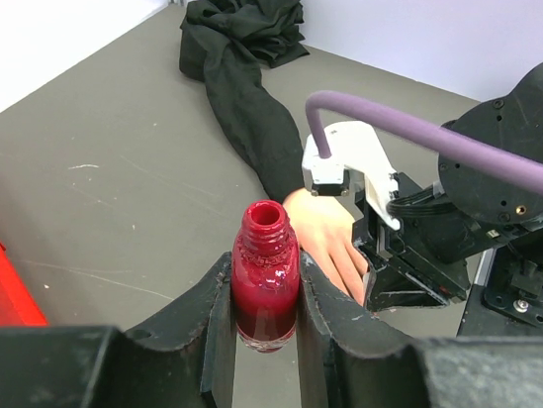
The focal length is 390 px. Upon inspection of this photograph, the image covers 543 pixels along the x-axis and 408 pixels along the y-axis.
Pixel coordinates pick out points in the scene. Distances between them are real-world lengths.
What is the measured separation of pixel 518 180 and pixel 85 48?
2.534 feet

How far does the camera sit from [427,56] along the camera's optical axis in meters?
0.65

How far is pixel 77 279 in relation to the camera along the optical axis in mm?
422

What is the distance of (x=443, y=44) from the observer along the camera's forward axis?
0.63 m

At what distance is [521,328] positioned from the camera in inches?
15.58

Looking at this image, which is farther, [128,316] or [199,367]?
[128,316]

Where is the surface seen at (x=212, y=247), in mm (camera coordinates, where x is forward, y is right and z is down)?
(452, -70, 50)

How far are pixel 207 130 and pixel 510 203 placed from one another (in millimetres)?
470

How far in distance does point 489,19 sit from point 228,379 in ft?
2.15

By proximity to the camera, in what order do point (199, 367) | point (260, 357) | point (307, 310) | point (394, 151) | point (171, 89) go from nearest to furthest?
point (199, 367) → point (307, 310) → point (260, 357) → point (394, 151) → point (171, 89)

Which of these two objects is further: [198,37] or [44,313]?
[198,37]

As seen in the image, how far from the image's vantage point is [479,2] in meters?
0.57

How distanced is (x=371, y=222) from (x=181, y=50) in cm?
48.7

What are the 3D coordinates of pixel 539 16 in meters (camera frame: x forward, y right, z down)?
(0.539, 0.369, -0.258)

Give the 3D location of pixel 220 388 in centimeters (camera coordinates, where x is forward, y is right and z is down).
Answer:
(8.7, -1.2, 4.2)

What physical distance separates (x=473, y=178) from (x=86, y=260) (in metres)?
0.41

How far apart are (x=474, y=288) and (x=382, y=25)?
1.519 ft

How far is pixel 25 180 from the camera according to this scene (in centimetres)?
50.9

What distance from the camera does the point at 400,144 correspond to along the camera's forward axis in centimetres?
56.6

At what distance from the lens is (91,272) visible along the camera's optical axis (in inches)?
16.83

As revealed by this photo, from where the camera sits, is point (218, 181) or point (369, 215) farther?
point (218, 181)

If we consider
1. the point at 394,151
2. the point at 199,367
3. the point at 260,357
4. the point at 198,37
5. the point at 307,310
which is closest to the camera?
the point at 199,367

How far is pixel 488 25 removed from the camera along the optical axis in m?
0.58
